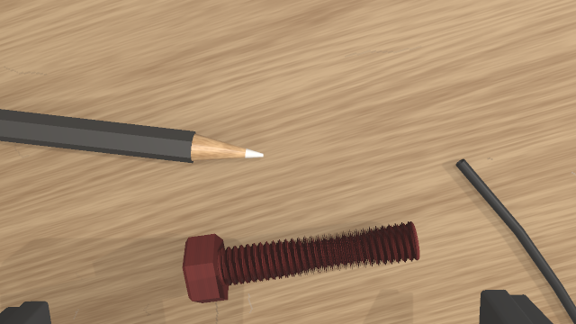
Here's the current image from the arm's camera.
Along the viewing direction, how far away is the pencil near (115, 138)? No need to be exact.
Around 152 millimeters.
What distance separates the bolt near (288, 257) from the camera? No need to be exact.
Roughly 152 millimeters from the viewpoint.
In this picture, how far from the camera is pixel (539, 189)? No need to be exact.
Somewhere near 160 millimeters.
What's the range from the camera to pixel (5, 217)? No need to be exact.
Estimated at 168 millimeters.
What's the depth of pixel (1, 68) in this frame? No need to be exact.
Approximately 158 millimeters.
Let me know the depth of pixel (441, 229). No need to be exact.
164 millimeters from the camera.
